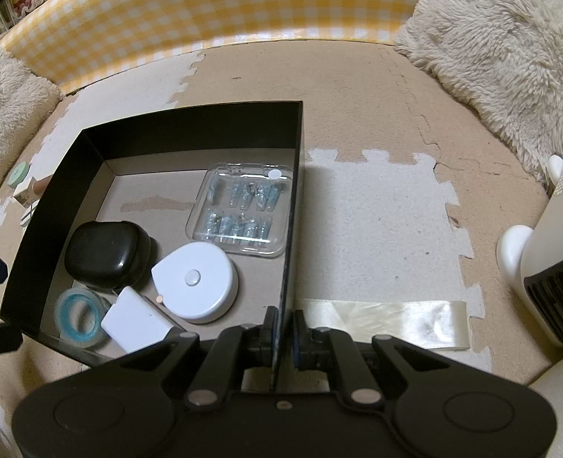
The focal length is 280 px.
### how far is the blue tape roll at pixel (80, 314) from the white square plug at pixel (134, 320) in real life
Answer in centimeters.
I get 7.8 cm.

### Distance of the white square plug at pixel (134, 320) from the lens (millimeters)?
Roughly 148 mm.

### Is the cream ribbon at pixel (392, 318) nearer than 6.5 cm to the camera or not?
Nope.

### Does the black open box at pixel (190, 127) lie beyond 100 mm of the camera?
Yep.

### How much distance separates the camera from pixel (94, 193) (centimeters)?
21.7 cm from the camera.

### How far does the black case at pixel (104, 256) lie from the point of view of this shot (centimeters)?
Looks like 16.6 cm.

